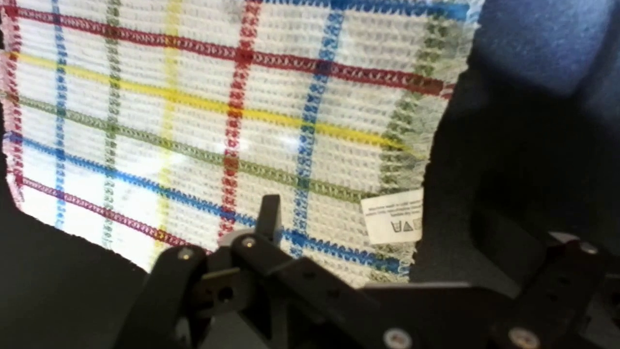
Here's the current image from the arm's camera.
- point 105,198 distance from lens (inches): 9.0
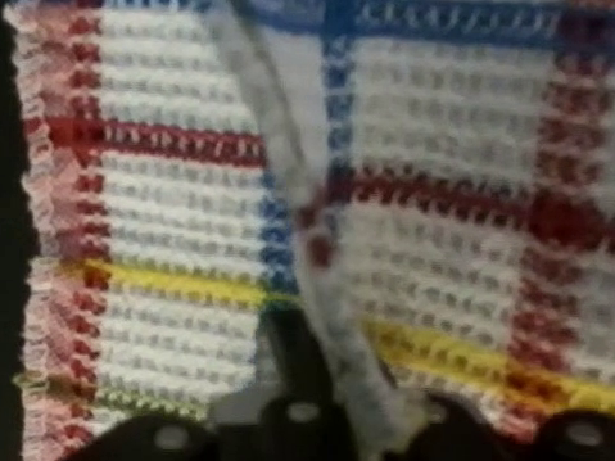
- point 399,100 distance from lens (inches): 6.5
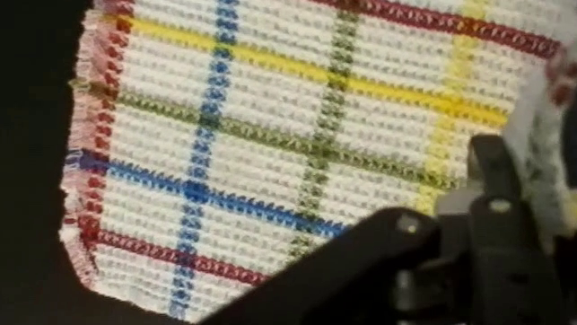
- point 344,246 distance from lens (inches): 4.5
